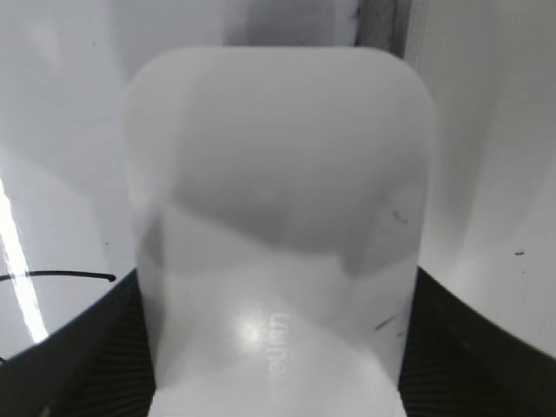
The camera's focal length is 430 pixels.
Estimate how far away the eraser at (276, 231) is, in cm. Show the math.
Actual span ~ 6.0 cm
Edges: (135, 231), (420, 231)
Span in pixels = 420 - 135 = 285 px
Depth = focal length * actual span / span in pixels = 430 * 6.0 / 285 = 9.1 cm
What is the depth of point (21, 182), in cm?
13.6
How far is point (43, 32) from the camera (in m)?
0.117
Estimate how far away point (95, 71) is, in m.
0.122
